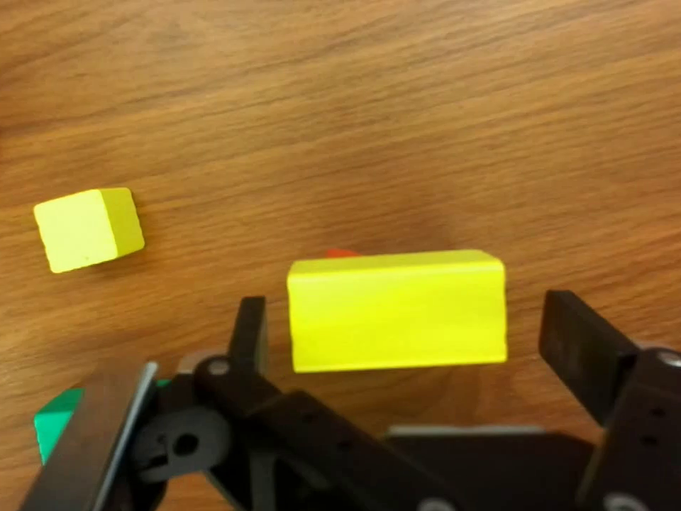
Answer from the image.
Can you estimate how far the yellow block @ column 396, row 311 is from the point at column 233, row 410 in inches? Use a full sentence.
Measured point to point, the point at column 233, row 410 and the yellow block @ column 396, row 311 are 2.8 inches apart.
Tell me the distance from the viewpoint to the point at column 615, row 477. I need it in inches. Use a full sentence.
Looking through the camera, the point at column 615, row 477 is about 2.9 inches away.
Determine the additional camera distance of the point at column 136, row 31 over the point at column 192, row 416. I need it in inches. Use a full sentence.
The front-to-back separation from the point at column 192, row 416 back to the point at column 136, row 31 is 4.4 inches.
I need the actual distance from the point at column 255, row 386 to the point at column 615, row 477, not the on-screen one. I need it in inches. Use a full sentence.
The segment joining the point at column 255, row 386 and the point at column 615, row 477 has a length of 2.5 inches.
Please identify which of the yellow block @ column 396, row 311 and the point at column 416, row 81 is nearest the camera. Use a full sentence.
Of the yellow block @ column 396, row 311 and the point at column 416, row 81, the shallower in depth is the yellow block @ column 396, row 311.
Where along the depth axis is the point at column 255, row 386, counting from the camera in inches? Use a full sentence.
From where the picture was taken, the point at column 255, row 386 is about 4.2 inches away.
